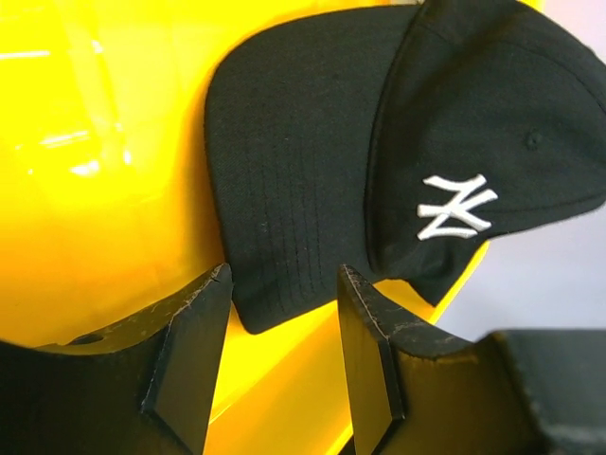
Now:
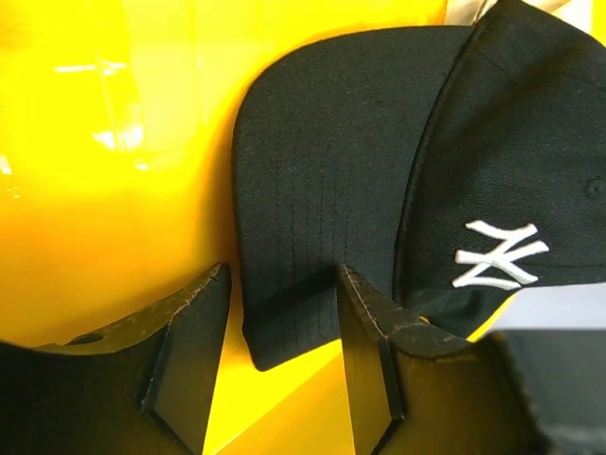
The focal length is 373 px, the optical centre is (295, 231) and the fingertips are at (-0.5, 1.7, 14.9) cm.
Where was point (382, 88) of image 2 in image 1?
[337, 64]
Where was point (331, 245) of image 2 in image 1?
[302, 207]
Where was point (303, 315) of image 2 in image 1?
[283, 275]
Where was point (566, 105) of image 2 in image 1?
[502, 67]
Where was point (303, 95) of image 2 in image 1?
[265, 73]
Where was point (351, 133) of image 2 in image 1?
[312, 104]
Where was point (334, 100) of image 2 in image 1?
[294, 76]
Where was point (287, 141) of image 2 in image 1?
[253, 114]
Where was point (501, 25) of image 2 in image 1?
[444, 1]
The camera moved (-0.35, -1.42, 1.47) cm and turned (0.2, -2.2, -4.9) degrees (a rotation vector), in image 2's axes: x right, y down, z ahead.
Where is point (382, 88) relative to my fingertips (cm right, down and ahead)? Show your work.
In image 1: (337, 64)
Lens distortion: small
Corrected for the turn = (337, 64) rotated by (-0.2, 2.2, 4.9) degrees = (366, 69)
Shift in y = 69 − 88 = -19 px
Pixels from centre = 69 − 231 = -162 px
Depth = (focal length × move down − pixels from centre × move ahead) / shift = (373 × (-1.42) − (-162) × 1.47) / (-19) = (-529.66 − (-238.14)) / (-19) = -291.52 / (-19) = 15.3 cm
Right of the camera = (x − centre x) × depth / focal length = (382 − 295) × 15.3 / 373 = 3.6 cm
Down from the camera = (y − centre y) × depth / focal length = (88 − 231) × 15.3 / 373 = -5.9 cm
From the fingertips = (right, down, depth) − fingertips = (3.6, -5.9, 15.3) − (-0.5, 1.7, 14.9) = (4.1, -7.6, 0.4) cm
Between the fingers? no
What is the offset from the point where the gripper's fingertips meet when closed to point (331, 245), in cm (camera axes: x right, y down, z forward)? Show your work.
In image 1: (302, 207)
Lens distortion: small
Corrected for the turn = (302, 207) rotated by (-0.2, 2.2, 4.9) degrees = (318, 210)
Shift in y = 210 − 245 = -35 px
Pixels from centre = 210 − 231 = -21 px
Depth = (focal length × move down − pixels from centre × move ahead) / shift = (373 × (-1.42) − (-21) × 1.47) / (-35) = (-529.66 − (-30.87)) / (-35) = -498.79 / (-35) = 14.3 cm
Right of the camera = (x − centre x) × depth / focal length = (331 − 295) × 14.3 / 373 = 1.4 cm
Down from the camera = (y − centre y) × depth / focal length = (245 − 231) × 14.3 / 373 = 0.5 cm
From the fingertips = (right, down, depth) − fingertips = (1.4, 0.5, 14.3) − (-0.5, 1.7, 14.9) = (1.9, -1.2, -0.6) cm
Between the fingers? maybe
